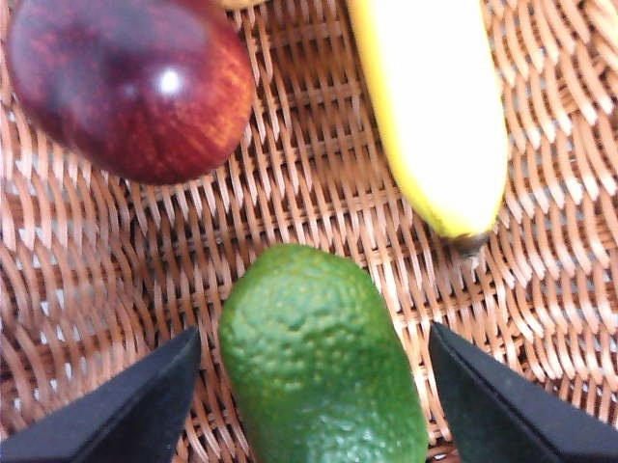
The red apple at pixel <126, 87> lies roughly 8.3 cm from the fingertips.
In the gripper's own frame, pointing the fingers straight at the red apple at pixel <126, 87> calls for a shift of 4.9 cm to the left and 6.6 cm up.
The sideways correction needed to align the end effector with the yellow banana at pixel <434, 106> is 3.5 cm to the right.
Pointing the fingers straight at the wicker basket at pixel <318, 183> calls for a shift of 0.0 cm to the left and 2.9 cm up.
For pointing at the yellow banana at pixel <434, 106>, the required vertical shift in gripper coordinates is up.
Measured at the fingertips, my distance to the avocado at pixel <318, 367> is 1.4 cm.
